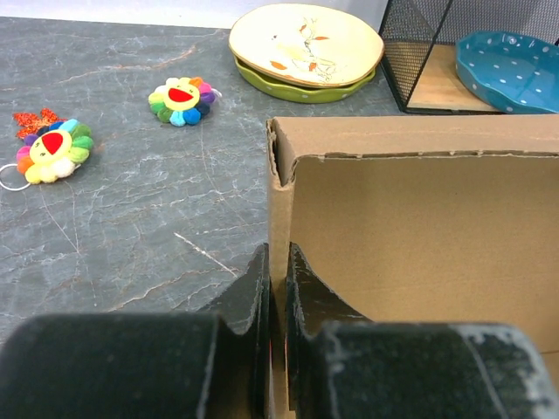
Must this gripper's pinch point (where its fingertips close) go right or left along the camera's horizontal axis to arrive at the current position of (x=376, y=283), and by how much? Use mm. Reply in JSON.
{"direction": "right", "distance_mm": 53}

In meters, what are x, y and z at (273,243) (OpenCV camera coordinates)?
(-0.003, 0.010, 0.104)

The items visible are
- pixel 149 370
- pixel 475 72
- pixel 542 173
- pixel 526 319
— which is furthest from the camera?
pixel 475 72

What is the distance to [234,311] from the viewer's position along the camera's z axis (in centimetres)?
7.9

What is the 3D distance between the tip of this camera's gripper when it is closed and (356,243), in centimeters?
4.8

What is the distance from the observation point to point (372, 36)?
46.1 cm

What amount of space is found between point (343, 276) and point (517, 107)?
37.3 cm

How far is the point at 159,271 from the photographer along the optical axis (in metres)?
0.269

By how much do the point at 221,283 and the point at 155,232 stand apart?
7.5 centimetres

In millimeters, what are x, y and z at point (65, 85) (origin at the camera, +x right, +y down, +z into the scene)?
(-258, -148, 399)

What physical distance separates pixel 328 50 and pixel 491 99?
0.709 ft

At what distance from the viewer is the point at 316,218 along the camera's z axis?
0.168 m

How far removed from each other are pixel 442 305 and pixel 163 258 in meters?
0.206

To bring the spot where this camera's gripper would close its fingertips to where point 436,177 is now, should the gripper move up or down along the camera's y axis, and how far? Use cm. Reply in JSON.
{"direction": "up", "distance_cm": 3.5}

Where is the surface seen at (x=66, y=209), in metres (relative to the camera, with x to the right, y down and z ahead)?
(-0.190, -0.002, 0.296)

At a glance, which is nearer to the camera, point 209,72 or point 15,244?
point 15,244

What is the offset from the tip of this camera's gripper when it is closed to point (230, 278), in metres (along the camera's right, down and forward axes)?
(-0.041, 0.035, 0.122)

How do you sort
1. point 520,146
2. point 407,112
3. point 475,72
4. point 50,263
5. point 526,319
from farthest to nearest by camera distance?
point 475,72
point 407,112
point 50,263
point 526,319
point 520,146

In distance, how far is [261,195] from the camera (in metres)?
0.324

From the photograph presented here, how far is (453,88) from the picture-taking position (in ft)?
1.463

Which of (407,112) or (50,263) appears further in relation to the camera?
(407,112)

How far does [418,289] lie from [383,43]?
0.368 meters

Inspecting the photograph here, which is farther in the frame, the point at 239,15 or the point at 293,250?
the point at 239,15

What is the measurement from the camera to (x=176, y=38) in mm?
484

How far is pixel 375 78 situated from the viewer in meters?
0.467

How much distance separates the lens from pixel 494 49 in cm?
50.1
